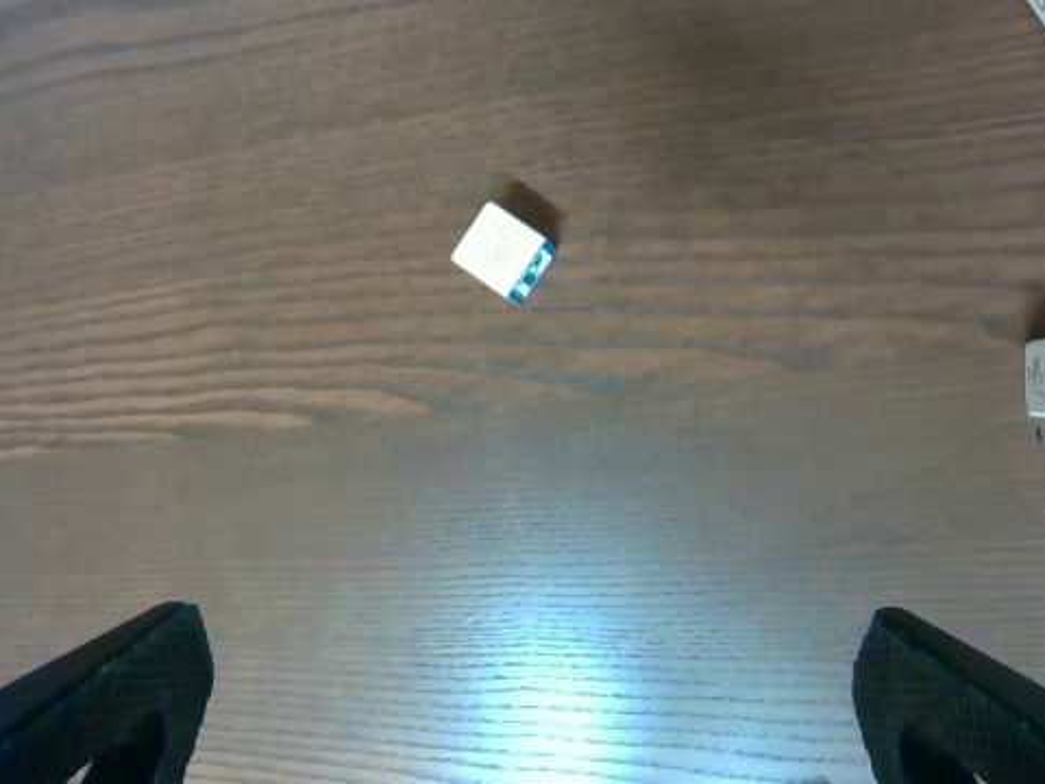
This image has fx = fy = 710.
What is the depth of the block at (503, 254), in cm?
29.6
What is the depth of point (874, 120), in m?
0.295
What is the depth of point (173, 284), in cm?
36.5
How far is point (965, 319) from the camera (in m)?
0.288
